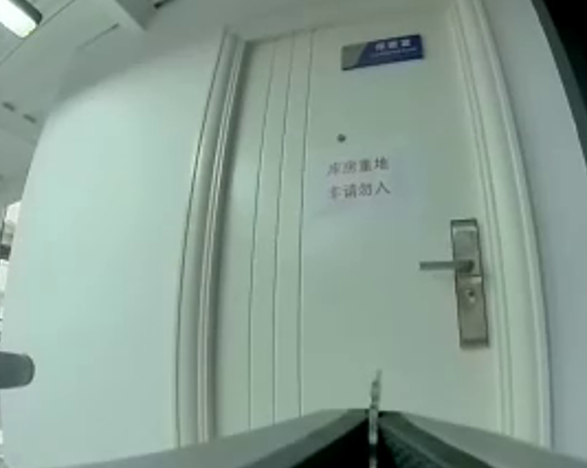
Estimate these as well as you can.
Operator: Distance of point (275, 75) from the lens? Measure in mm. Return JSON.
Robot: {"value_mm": 1238}
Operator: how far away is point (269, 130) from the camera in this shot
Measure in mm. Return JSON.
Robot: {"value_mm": 1167}
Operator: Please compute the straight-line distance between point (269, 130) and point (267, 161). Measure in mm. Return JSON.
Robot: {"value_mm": 124}
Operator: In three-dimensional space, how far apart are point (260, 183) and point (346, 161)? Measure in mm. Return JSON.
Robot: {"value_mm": 298}
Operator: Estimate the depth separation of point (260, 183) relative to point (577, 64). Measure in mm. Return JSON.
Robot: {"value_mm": 463}
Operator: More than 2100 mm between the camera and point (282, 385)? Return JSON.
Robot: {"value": false}
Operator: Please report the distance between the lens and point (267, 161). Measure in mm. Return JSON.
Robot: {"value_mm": 1132}
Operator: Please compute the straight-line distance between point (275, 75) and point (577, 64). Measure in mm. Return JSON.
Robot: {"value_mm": 1038}
